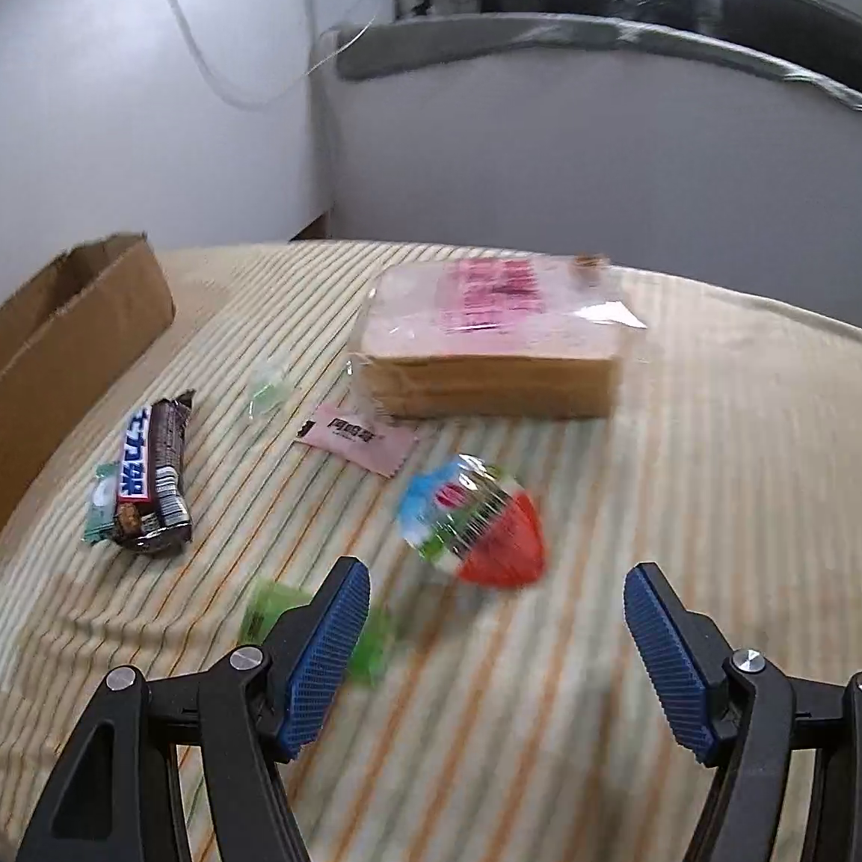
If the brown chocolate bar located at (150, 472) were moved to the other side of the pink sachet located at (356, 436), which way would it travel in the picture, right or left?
Right
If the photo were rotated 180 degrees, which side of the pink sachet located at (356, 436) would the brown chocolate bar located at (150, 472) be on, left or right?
Right
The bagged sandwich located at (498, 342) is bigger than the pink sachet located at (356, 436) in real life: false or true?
True
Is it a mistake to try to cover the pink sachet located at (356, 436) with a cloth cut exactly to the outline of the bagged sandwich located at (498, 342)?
No
